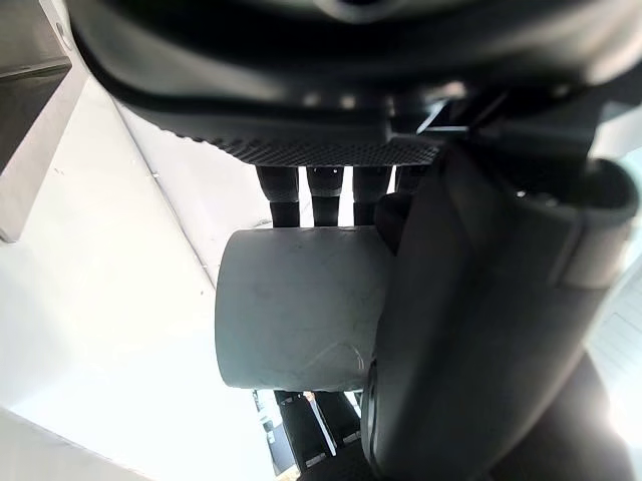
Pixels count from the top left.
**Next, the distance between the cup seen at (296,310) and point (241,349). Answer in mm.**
~21 millimetres

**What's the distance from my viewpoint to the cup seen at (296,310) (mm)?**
~91 millimetres

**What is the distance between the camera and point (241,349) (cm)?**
~9.1 centimetres

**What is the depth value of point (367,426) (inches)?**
~3.0 inches

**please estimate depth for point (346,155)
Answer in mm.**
~67 millimetres

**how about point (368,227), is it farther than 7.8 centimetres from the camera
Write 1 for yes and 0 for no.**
1

